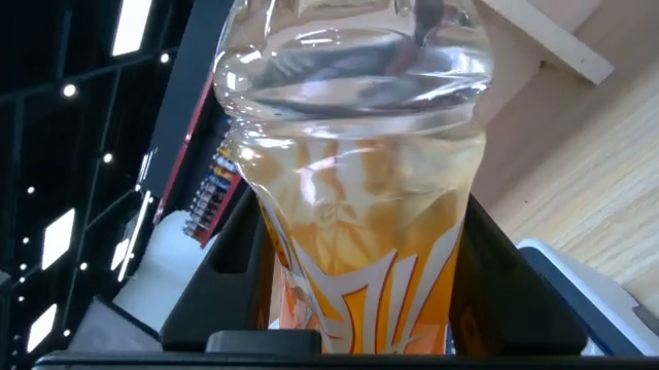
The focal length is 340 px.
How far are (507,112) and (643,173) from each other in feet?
0.65

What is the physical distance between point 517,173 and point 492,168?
4.1 cm

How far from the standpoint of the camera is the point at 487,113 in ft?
1.42

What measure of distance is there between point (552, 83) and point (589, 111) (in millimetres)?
79

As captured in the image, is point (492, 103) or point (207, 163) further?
point (207, 163)

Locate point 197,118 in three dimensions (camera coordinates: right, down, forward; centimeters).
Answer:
(-75.8, -38.6, 194.6)

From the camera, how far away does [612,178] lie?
24.7 cm

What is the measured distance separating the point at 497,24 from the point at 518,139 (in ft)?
0.41

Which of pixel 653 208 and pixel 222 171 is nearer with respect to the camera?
pixel 653 208

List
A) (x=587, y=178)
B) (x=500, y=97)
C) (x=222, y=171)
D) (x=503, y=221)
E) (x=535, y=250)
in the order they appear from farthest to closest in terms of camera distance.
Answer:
(x=222, y=171) > (x=500, y=97) > (x=503, y=221) > (x=587, y=178) > (x=535, y=250)

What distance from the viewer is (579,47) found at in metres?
0.28

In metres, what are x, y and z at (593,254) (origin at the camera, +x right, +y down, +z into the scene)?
(0.186, 0.049, 0.233)

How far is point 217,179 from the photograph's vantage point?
2.13 meters

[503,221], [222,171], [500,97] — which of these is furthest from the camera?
[222,171]

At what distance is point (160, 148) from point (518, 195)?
230.5 centimetres

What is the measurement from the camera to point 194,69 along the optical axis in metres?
1.99

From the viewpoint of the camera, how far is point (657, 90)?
24.9 cm

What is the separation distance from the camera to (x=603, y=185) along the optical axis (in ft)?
0.82

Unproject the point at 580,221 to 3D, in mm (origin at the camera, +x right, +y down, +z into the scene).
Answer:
(192, 28, 253)

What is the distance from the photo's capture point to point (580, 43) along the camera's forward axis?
280 millimetres

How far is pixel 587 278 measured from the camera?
0.17 m

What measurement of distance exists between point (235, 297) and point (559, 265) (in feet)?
0.56

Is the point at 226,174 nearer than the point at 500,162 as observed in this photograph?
No
